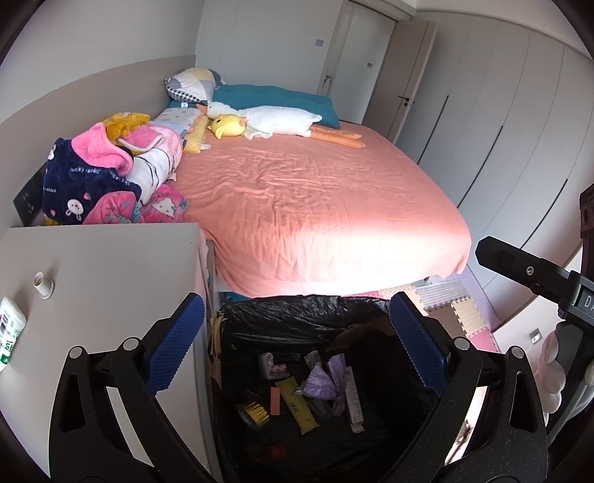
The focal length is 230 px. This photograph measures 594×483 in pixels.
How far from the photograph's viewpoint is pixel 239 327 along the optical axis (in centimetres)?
35.5

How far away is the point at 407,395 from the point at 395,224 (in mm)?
756

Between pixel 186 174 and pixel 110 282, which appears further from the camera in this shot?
pixel 186 174

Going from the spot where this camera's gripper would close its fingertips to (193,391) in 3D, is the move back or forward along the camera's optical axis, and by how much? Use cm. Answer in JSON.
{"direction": "forward", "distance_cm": 3.2}

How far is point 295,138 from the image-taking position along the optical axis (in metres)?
1.372

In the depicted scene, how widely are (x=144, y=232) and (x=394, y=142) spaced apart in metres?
2.678

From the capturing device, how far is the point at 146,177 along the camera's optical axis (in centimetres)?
52.7

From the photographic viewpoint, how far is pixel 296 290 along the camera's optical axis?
3.196 ft

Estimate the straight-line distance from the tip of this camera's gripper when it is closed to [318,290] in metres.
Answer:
0.909

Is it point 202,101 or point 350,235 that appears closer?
point 350,235

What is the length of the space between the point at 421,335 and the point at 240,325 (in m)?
0.331

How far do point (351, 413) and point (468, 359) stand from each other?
0.463 m

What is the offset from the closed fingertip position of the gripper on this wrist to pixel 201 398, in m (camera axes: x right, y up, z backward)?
(-0.093, -0.121, -0.034)

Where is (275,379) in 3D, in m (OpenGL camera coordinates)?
(-0.048, -0.305, -0.419)

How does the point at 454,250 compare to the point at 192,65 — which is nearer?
the point at 454,250

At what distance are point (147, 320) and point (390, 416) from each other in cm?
48.6

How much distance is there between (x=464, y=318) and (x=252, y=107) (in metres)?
2.021

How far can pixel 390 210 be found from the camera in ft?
3.285

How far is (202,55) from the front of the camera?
70.39 inches

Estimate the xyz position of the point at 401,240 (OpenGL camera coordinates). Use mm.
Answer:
(460, -18, -943)

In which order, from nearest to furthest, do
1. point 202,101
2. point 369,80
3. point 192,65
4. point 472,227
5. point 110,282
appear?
1. point 110,282
2. point 202,101
3. point 472,227
4. point 192,65
5. point 369,80

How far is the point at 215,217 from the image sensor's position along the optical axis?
2.360ft

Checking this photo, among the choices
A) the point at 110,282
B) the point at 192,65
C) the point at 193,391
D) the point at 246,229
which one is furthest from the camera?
the point at 192,65

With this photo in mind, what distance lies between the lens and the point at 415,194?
117.9 cm

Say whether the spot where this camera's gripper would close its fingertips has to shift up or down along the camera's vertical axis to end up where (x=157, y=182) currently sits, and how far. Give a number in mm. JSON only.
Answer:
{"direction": "up", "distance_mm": 203}

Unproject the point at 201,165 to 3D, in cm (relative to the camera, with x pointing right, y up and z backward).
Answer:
(-43.2, 31.6, -92.7)

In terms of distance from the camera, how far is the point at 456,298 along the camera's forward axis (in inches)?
51.90
